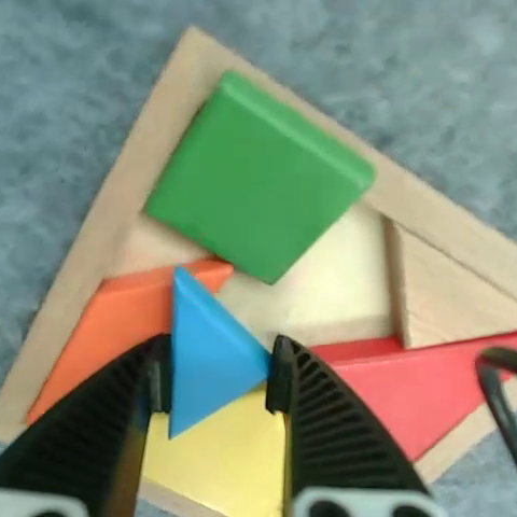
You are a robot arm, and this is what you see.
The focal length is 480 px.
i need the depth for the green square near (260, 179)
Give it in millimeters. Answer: 94 millimeters
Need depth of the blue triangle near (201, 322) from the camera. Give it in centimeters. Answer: 11.0 centimeters
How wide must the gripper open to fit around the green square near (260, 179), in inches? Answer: 1.3 inches
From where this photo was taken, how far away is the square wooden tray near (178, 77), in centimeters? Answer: 9.2 centimeters
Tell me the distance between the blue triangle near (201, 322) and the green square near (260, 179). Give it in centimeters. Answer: 3.6 centimeters
